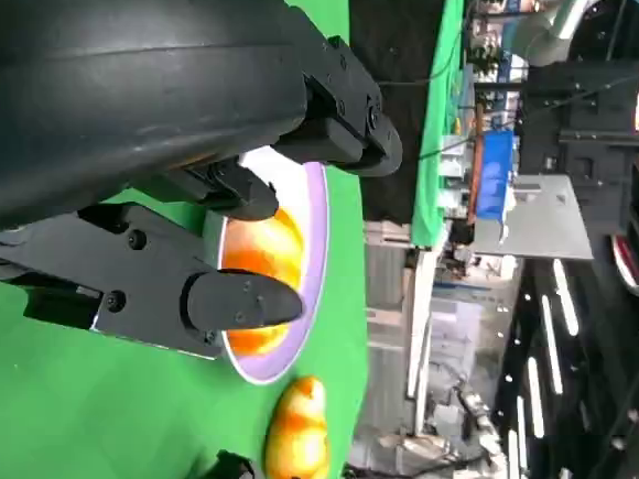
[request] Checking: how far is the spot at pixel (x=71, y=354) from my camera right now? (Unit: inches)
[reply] about 7.0 inches
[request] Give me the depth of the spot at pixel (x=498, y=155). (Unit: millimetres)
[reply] about 1135 millimetres
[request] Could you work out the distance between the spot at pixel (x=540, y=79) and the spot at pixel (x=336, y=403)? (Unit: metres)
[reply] about 2.298 metres
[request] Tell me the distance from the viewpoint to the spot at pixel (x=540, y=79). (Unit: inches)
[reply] about 90.4 inches
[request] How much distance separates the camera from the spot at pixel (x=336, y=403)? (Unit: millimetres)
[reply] about 629 millimetres
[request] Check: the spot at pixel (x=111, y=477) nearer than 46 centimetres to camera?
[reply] yep
